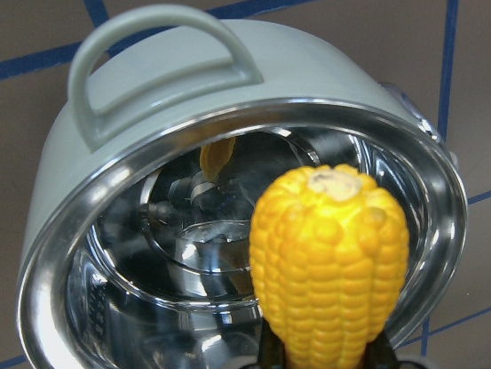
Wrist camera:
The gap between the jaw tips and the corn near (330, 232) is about 70 millimetres.
